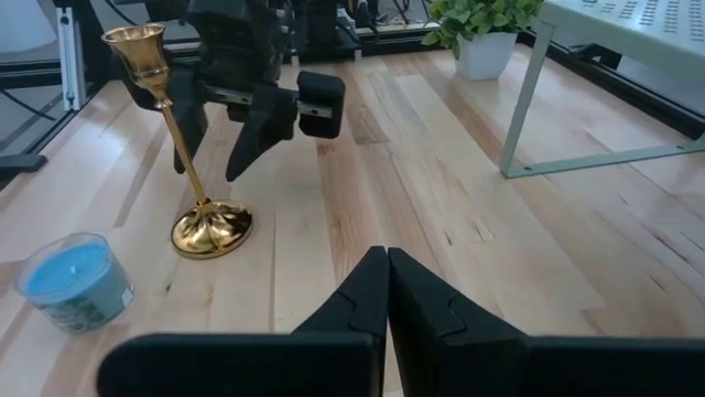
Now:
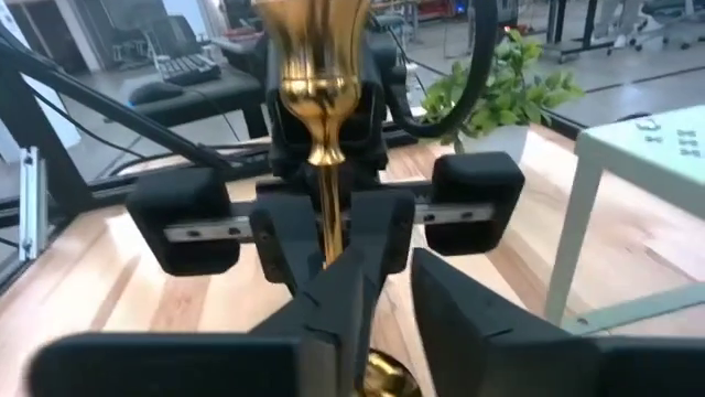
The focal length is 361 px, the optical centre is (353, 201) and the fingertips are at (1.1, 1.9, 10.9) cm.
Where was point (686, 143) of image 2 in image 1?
[607, 8]
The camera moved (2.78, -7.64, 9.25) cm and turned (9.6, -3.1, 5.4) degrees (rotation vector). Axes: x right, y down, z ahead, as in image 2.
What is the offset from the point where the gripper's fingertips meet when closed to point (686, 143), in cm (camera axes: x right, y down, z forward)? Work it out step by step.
In image 1: (607, 8)
Lens distortion: small
With the camera's turn undone = (607, 8) rotated by (-9.6, 3.1, -5.4) degrees = (600, 52)
Shift in y = 52 − 143 = -91 px
Pixels from centre = 52 − 201 = -149 px
Depth = (focal length × move down − pixels from centre × move ahead) / shift = (361 × (-7.64) − (-149) × 9.25) / (-91) = (-2758.04 − (-1378.25)) / (-91) = -1379.79 / (-91) = 15.2 cm
Right of the camera ≈ 14.2 cm
Down from the camera ≈ -2.5 cm
From the fingertips = (right, down, depth) − fingertips = (14.2, -2.5, 15.2) − (1.1, 1.9, 10.9) = (13.1, -4.4, 4.3) cm
Would the fingertips close on that exact spot? no
